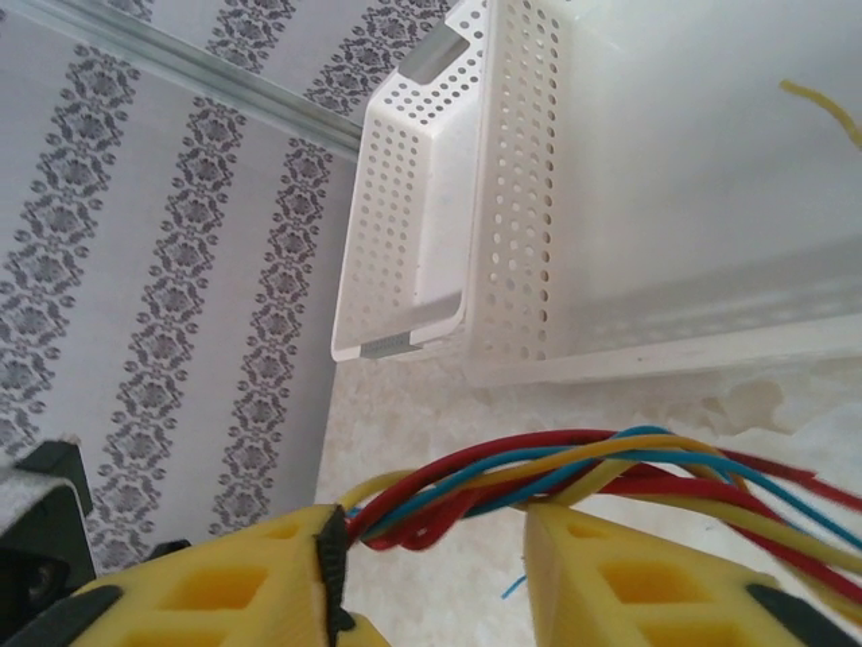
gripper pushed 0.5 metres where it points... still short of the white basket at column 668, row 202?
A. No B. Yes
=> A
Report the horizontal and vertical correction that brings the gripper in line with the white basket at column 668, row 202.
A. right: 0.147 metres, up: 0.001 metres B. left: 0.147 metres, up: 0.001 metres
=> A
